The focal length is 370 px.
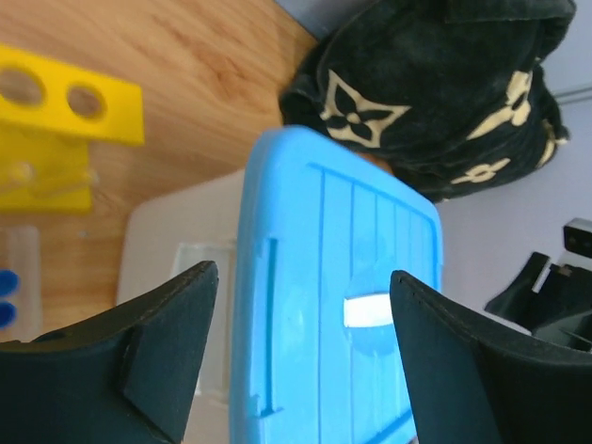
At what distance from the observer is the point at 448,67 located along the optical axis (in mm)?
471

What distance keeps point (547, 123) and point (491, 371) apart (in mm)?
880

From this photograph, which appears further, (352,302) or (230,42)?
(230,42)

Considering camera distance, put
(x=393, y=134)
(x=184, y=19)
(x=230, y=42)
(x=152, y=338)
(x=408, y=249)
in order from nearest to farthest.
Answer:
(x=152, y=338)
(x=408, y=249)
(x=184, y=19)
(x=230, y=42)
(x=393, y=134)

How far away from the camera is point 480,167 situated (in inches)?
27.35

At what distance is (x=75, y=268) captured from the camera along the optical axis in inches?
11.30

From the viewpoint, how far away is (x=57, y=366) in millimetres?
55

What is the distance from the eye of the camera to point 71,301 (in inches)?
11.12

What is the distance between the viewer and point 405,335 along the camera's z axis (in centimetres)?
12.1

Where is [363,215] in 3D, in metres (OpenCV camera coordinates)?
(0.053, -0.005, 0.288)

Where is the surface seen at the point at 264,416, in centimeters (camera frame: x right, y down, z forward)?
(-1.5, 9.5, 17.8)

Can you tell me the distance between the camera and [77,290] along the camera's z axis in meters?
0.287

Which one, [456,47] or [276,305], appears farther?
[456,47]

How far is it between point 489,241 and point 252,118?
2.398 ft

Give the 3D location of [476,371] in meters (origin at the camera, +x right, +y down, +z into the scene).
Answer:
(0.036, 0.030, 0.071)

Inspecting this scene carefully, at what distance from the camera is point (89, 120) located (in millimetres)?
216

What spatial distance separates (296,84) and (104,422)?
0.502 meters

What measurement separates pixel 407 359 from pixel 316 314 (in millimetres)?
113

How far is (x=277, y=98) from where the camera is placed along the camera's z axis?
51.0 centimetres

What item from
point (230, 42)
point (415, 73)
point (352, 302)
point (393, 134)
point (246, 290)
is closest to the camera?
point (246, 290)

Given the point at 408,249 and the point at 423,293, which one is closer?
the point at 423,293

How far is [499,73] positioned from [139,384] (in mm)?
550

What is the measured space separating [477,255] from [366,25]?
682 millimetres
